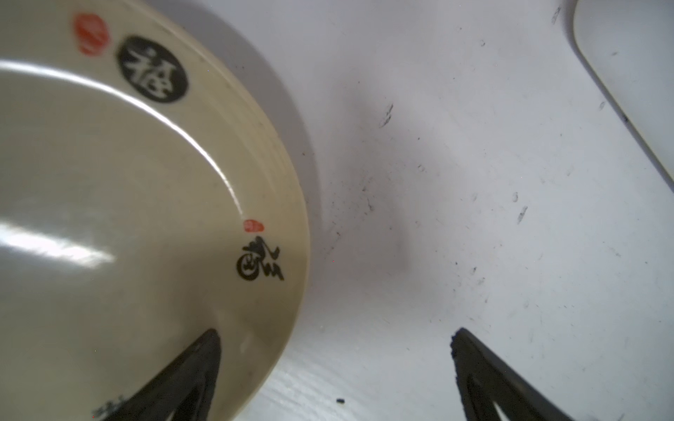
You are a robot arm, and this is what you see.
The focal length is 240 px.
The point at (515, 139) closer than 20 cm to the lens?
yes

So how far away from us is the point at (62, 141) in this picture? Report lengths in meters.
0.079 m

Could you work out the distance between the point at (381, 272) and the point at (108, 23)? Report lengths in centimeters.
12.9 cm

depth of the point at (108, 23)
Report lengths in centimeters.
7.3 cm

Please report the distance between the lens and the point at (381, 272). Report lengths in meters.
0.112 m

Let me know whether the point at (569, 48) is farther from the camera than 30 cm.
no

